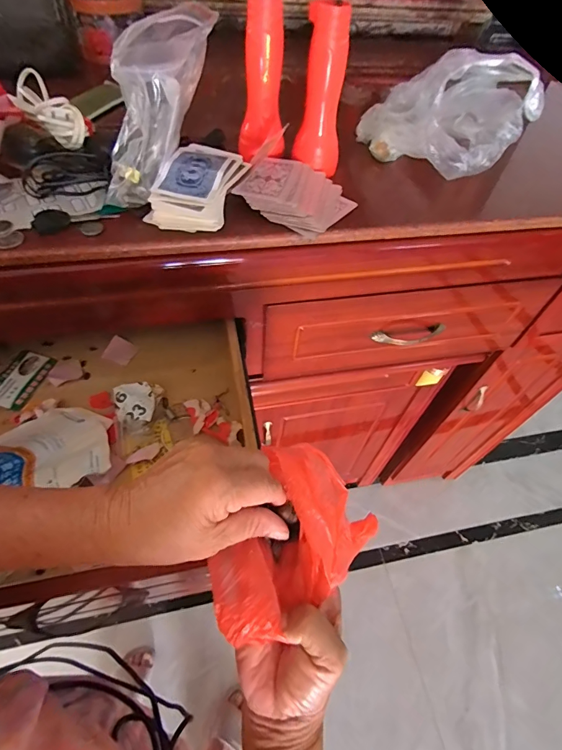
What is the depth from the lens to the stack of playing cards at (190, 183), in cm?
38.7
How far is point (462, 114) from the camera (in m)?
0.38
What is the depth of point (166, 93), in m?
0.30
